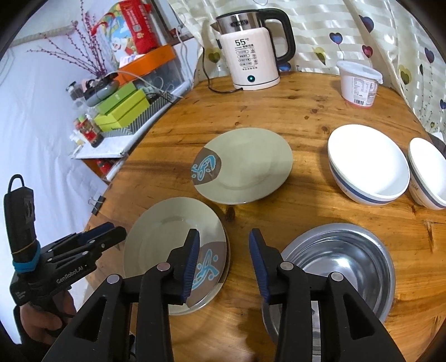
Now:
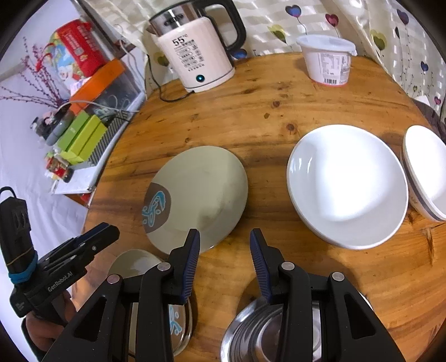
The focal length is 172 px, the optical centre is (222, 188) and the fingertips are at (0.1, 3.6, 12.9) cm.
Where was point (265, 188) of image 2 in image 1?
[303, 165]
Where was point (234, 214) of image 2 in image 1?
[278, 179]
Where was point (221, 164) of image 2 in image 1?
[271, 143]
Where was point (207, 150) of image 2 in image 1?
[259, 131]
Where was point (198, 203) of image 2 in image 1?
[247, 167]
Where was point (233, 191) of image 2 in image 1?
[280, 163]
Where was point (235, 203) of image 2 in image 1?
[281, 171]
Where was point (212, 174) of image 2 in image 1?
[262, 148]
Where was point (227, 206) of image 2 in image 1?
[274, 172]
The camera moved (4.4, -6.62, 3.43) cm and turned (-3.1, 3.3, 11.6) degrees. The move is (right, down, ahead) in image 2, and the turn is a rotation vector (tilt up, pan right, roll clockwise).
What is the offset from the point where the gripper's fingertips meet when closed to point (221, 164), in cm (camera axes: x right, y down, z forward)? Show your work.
In image 1: (271, 143)
Lens distortion: too large to triangulate
Depth ≈ 21.5 cm
Right of the camera = (x - centre x) · depth / focal length = (221 - 222) · 21.5 / 172 = -0.1 cm
Down from the camera = (y - centre y) · depth / focal length = (164 - 188) · 21.5 / 172 = -3.0 cm
From the fingertips = (right, down, depth) - fingertips = (-0.1, -3.0, 21.5) - (0.1, 3.6, 12.9) = (-0.2, -6.6, 8.6) cm
Between the fingers? no
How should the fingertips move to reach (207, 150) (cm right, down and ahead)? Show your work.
In image 1: (259, 131)
Lens distortion: too large to triangulate
Depth ≈ 23.2 cm
Right of the camera ≈ -2.1 cm
Down from the camera ≈ -5.4 cm
From the fingertips = (right, down, depth) - fingertips = (-2.1, -5.4, 23.2) - (0.1, 3.6, 12.9) = (-2.2, -9.0, 10.3) cm
Between the fingers? no
